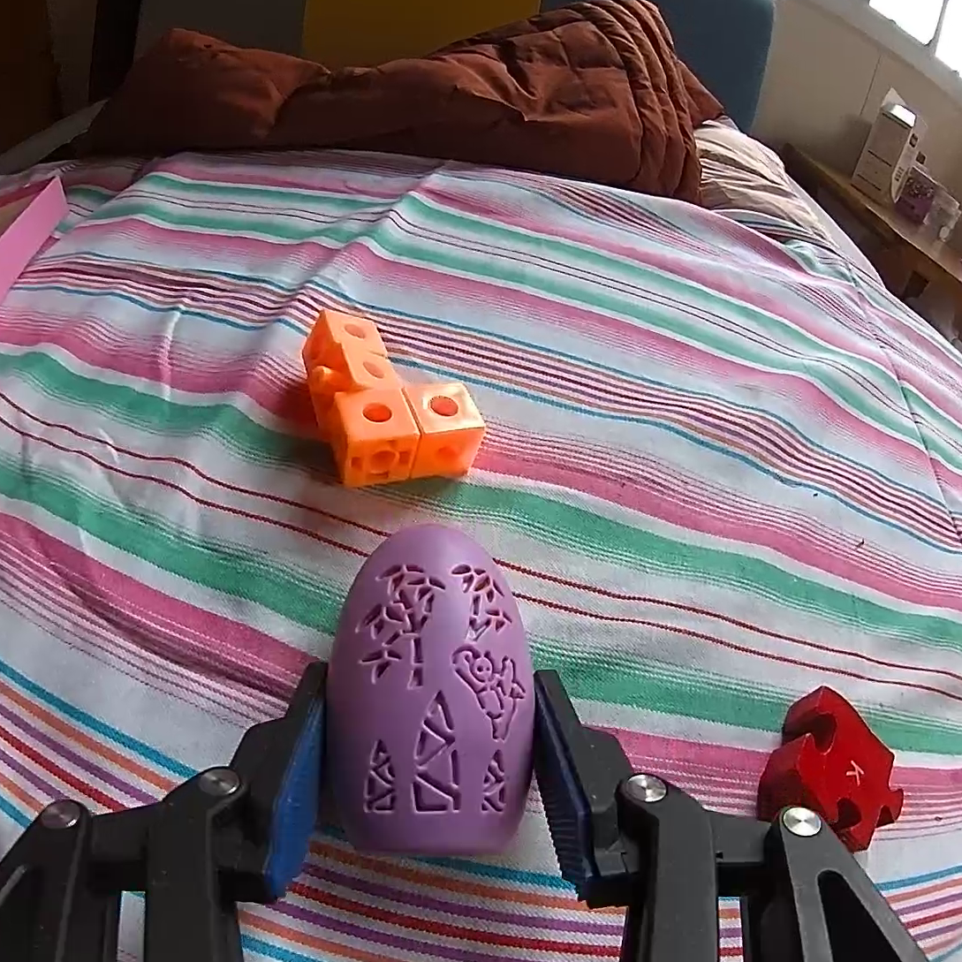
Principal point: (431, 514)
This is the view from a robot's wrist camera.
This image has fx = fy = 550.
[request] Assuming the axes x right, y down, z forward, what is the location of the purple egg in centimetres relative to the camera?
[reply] 0.0, 2.3, 9.9
